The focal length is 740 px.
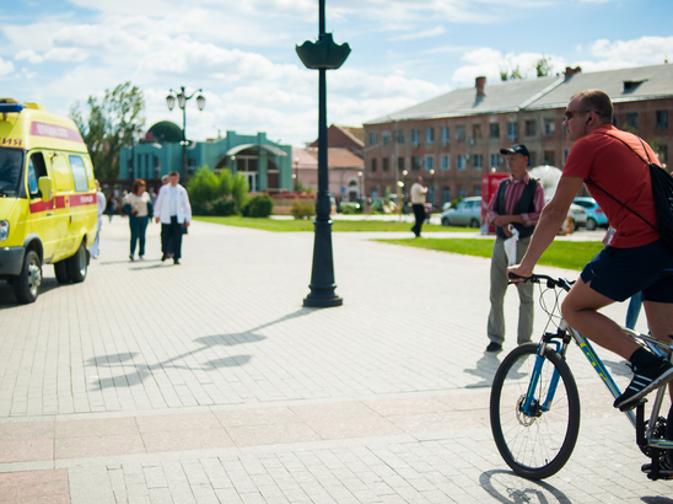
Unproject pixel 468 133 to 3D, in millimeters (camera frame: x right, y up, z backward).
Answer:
(13623, 12276, -76987)

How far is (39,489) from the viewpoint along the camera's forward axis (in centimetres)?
386

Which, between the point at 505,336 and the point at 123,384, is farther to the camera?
the point at 505,336

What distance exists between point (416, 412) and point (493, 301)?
2.31m

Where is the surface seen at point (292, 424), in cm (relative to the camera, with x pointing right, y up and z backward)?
(-30, -117, -507)

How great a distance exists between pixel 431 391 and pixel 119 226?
1164 inches

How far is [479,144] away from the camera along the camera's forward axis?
75.9 metres

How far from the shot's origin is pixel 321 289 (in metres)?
10.3

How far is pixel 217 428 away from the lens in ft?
16.3

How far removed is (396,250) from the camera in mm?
19616

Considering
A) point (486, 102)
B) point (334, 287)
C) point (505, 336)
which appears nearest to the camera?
point (505, 336)

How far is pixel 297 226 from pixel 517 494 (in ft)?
93.8

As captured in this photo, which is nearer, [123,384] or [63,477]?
[63,477]

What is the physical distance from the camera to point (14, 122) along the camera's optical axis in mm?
10765

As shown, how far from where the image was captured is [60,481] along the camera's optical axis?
3.98 meters

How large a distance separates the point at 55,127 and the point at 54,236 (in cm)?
203

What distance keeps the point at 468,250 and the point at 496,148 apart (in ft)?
188

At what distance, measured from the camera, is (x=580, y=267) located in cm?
1512

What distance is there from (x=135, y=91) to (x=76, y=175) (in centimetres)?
6261

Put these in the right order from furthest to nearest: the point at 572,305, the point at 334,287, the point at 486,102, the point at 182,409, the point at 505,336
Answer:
the point at 486,102, the point at 334,287, the point at 505,336, the point at 182,409, the point at 572,305

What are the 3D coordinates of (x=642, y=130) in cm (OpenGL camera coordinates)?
(2610, 1035, -6419)

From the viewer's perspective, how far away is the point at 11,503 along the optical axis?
367cm

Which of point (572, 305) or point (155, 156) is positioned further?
point (155, 156)
